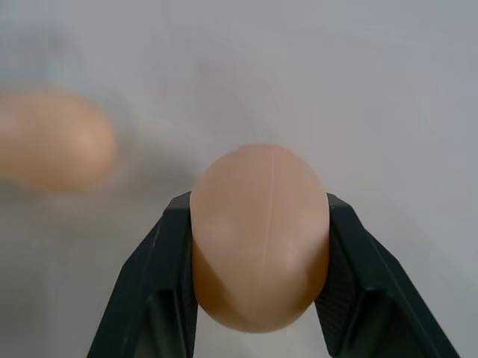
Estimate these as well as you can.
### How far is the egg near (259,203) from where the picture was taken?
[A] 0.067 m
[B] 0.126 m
A

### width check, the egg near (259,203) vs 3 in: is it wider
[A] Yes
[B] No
B

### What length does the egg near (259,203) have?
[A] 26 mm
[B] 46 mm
B

